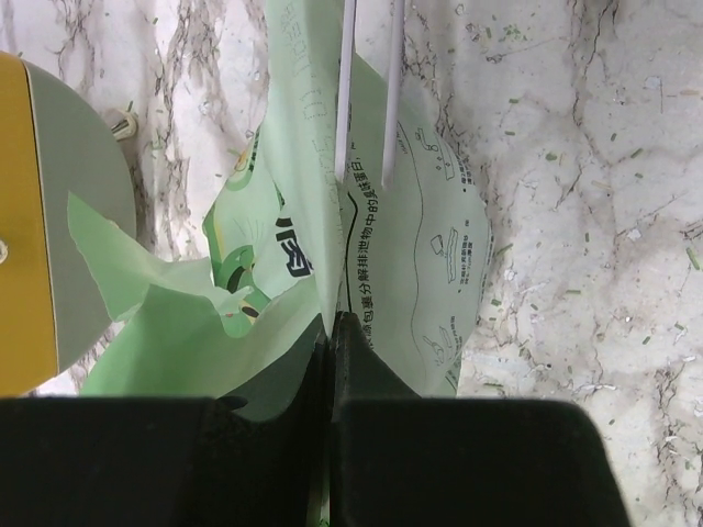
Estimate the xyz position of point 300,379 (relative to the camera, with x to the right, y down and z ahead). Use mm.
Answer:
(-11, 22, 87)

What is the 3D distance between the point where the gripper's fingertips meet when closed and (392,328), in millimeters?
31

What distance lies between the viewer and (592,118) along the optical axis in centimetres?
24.4

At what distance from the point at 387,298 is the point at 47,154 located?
0.843 ft

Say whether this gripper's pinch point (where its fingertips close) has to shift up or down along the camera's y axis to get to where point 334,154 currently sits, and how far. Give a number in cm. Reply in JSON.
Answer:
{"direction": "up", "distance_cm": 5.3}

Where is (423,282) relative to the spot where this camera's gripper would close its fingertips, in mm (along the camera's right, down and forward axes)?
(36, -13, 36)

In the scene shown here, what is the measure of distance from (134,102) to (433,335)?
320mm

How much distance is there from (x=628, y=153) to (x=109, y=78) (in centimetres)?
39.2

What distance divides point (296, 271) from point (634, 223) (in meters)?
0.20

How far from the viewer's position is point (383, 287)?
0.546ft

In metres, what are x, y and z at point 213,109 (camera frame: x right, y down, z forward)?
(-0.109, -0.123, 0.330)

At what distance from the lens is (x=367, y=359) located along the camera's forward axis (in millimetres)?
99

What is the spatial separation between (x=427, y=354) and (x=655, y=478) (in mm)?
212

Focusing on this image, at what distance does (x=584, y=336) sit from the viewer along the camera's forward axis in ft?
0.90

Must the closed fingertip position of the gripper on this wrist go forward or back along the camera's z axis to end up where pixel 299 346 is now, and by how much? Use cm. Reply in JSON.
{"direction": "back", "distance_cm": 3.9}

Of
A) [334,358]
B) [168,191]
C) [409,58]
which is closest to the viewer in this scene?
[334,358]

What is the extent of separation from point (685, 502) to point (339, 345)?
303 mm

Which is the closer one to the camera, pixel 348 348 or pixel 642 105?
pixel 348 348

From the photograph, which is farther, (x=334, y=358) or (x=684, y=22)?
(x=684, y=22)

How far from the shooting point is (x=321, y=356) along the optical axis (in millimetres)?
106

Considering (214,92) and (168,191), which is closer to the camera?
(214,92)

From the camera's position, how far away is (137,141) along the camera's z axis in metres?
0.36

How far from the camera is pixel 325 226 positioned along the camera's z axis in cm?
12.8

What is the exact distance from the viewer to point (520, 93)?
9.99 inches

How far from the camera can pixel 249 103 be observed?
31.8 centimetres

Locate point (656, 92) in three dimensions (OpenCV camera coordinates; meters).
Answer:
(0.163, -0.096, 0.230)

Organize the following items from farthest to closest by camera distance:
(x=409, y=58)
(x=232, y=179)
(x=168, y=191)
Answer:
(x=168, y=191), (x=409, y=58), (x=232, y=179)
